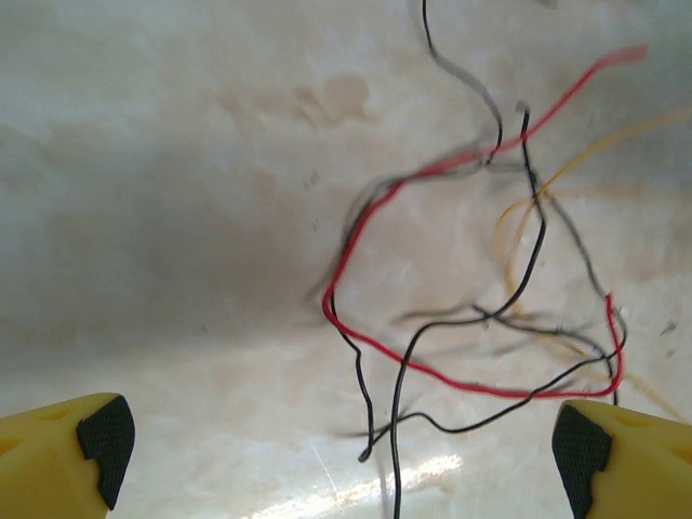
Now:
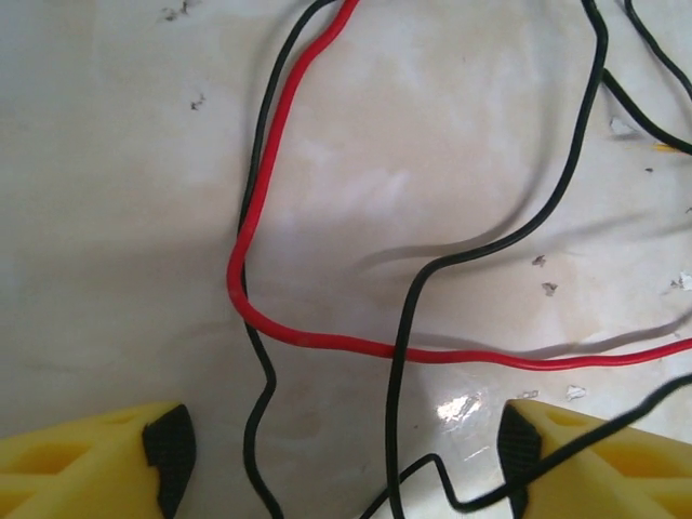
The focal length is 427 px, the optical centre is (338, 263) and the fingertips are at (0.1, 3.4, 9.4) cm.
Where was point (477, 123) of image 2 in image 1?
[447, 237]
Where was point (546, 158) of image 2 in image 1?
[483, 256]
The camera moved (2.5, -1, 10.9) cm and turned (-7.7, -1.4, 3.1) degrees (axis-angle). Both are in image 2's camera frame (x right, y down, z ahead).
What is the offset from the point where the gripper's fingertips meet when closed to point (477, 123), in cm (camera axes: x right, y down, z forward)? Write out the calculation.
Match in image 1: (447, 237)
Lens distortion: small
Without the rotation = (447, 237) rotated by (7.7, 1.4, -3.1) degrees = (457, 172)
Shift in y = 172 − 123 = 49 px
Pixels from centre = 172 − 263 = -91 px
Depth = (focal length × move down − pixels from centre × move ahead) ÷ shift = (427 × (-1) − (-91) × 10.9) ÷ 49 = (-427 − (-991.9)) ÷ 49 = 564.9 ÷ 49 = 11.5 cm
Right of the camera = (x − centre x) × depth ÷ focal length = (477 − 338) × 11.5 ÷ 427 = 3.7 cm
Down from the camera = (y − centre y) × depth ÷ focal length = (123 − 263) × 11.5 ÷ 427 = -3.8 cm
Offset = (right, down, depth) − fingertips = (3.7, -3.8, 11.5) − (0.1, 3.4, 9.4) = (3.6, -7.2, 2.1) cm
Between the fingers? no
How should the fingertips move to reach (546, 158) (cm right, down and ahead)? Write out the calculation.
Match in image 1: (483, 256)
Lens distortion: small
Without the rotation = (483, 256) rotated by (7.7, 1.4, -3.1) degrees = (494, 189)
Shift in x = 494 − 546 = -52 px
Pixels from centre = 494 − 338 = 156 px
Depth = (focal length × move right − pixels from centre × move ahead) ÷ shift = (427 × 2.5 − 156 × 10.9) ÷ (-52) = (1067.5 − 1700.4) ÷ (-52) = -632.9 ÷ (-52) = 12.2 cm
Right of the camera = (x − centre x) × depth ÷ focal length = (546 − 338) × 12.2 ÷ 427 = 5.9 cm
Down from the camera = (y − centre y) × depth ÷ focal length = (158 − 263) × 12.2 ÷ 427 = -3.0 cm
Offset = (right, down, depth) − fingertips = (5.9, -3.0, 12.2) − (0.1, 3.4, 9.4) = (5.8, -6.4, 2.8) cm
Between the fingers? no
